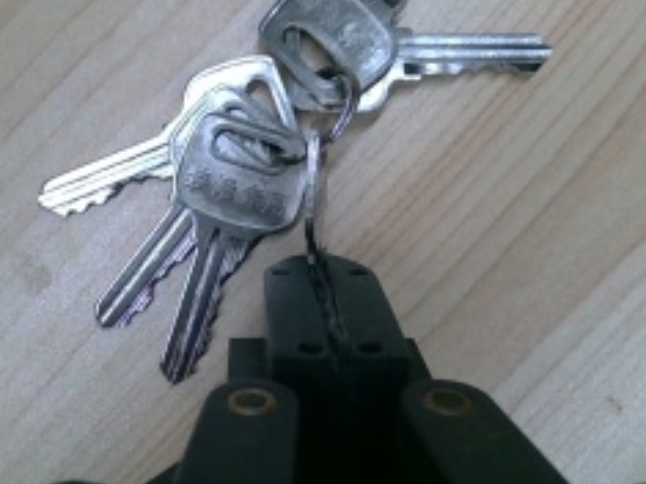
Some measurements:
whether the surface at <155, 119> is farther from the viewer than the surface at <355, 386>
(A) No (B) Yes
(B)
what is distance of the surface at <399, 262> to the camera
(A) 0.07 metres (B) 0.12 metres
(B)
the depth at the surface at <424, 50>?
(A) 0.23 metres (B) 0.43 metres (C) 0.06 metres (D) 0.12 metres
(D)
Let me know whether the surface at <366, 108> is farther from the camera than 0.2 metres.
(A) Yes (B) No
(B)
